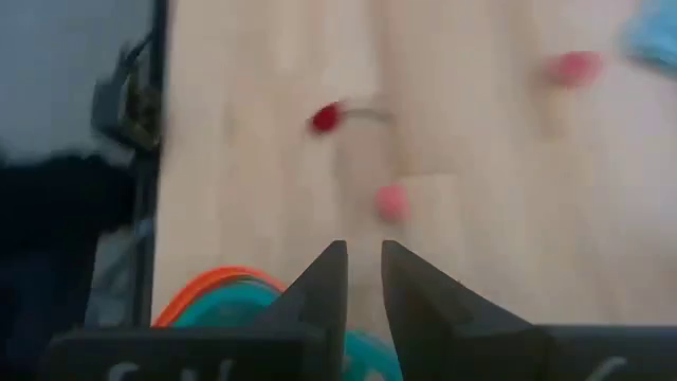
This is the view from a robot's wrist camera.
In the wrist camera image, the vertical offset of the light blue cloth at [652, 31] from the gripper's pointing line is 82 mm up.
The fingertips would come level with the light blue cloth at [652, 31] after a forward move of 227 mm.
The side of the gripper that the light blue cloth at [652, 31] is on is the right.
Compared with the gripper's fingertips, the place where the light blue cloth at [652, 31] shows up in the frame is higher.
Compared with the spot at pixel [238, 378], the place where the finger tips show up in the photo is higher.
